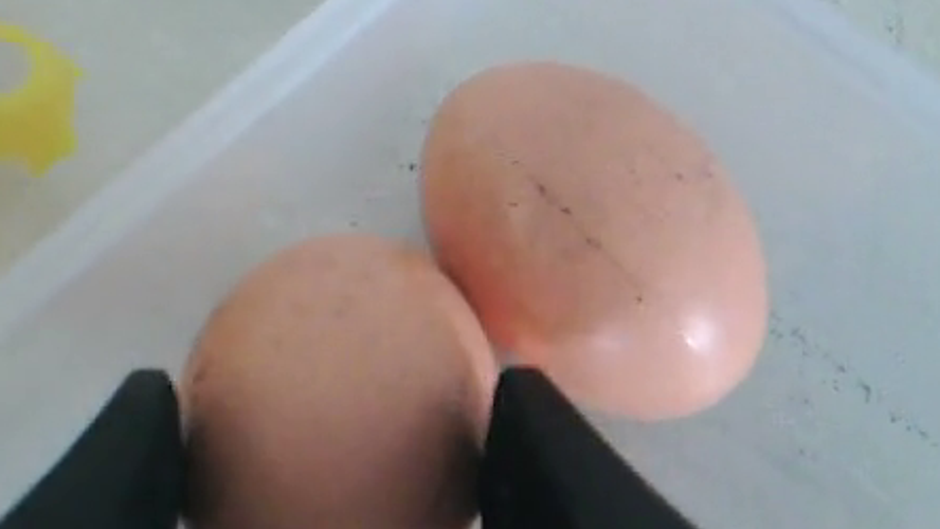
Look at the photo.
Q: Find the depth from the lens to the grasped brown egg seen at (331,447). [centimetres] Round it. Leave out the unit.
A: 10
